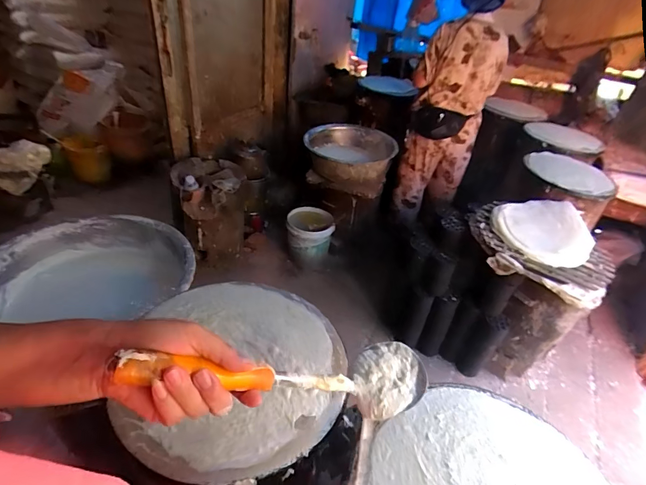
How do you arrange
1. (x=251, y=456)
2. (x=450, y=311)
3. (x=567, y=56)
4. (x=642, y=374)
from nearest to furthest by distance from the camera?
(x=251, y=456)
(x=450, y=311)
(x=642, y=374)
(x=567, y=56)

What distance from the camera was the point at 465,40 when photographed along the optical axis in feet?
5.684

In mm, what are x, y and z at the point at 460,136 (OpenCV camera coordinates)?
(700, -537, 1881)

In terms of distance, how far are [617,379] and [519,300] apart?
31.38 inches

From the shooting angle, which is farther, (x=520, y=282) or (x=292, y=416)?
(x=520, y=282)

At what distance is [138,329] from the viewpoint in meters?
0.298

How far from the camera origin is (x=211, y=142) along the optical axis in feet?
7.119

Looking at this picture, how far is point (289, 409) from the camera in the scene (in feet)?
1.842

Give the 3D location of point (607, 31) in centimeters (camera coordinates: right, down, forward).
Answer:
(164.9, -122.3, 214.3)

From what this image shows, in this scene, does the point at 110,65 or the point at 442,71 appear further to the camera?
the point at 110,65

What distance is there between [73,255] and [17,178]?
4.560ft

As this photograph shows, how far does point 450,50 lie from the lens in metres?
1.760

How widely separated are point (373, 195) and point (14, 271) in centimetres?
157.4

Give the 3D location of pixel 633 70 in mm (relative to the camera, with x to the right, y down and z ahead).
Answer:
(1807, -1000, 2151)

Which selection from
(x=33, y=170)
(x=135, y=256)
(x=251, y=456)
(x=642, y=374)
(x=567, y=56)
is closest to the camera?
(x=251, y=456)

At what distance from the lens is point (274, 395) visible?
1.892 feet

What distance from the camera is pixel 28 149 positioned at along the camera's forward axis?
2034 mm

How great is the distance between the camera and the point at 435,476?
492 mm

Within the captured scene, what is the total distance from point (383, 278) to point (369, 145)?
3.122 feet

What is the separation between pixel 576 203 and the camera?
1524 mm

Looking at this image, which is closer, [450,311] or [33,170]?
[450,311]

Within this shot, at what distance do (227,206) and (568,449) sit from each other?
5.354 feet

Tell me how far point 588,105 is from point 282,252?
2.126 metres
